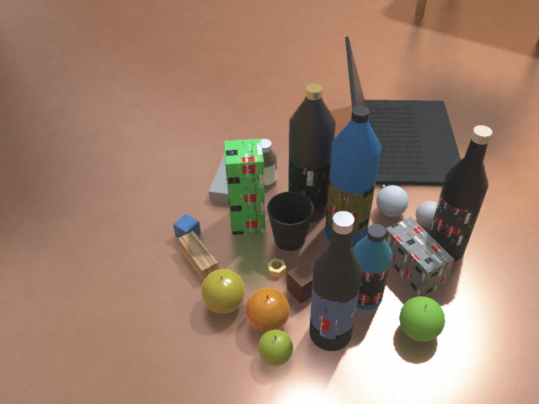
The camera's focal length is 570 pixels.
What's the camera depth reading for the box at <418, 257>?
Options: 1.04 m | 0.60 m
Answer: 1.04 m
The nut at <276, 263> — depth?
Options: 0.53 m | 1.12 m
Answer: 1.12 m
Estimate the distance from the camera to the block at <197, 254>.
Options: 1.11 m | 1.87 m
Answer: 1.11 m
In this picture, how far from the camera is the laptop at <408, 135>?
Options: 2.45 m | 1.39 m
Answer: 1.39 m
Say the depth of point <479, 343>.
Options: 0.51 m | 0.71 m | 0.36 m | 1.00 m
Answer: 1.00 m
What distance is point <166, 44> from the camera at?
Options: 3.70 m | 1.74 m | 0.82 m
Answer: 1.74 m
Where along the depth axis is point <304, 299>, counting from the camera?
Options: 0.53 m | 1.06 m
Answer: 1.06 m
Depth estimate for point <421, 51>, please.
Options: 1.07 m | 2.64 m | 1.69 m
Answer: 1.69 m
